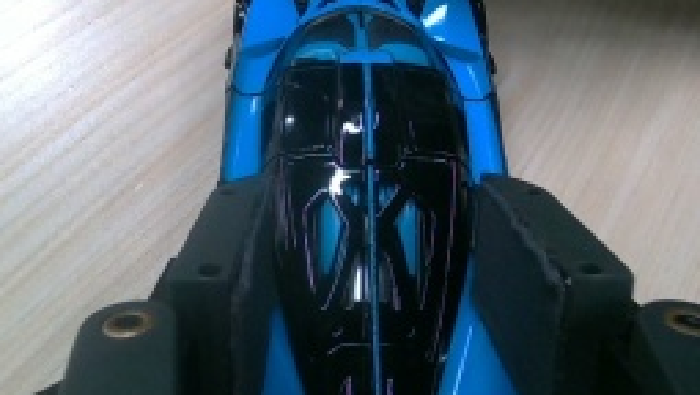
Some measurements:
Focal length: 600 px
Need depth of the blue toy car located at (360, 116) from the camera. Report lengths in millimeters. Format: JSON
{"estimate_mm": 107}

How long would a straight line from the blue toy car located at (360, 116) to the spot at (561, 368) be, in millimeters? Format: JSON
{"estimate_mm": 55}

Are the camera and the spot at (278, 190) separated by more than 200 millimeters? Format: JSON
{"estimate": false}

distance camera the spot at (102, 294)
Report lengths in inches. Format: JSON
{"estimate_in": 5}

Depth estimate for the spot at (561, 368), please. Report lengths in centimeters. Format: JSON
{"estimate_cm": 7}

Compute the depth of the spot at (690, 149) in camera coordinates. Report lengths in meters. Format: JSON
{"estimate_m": 0.17}

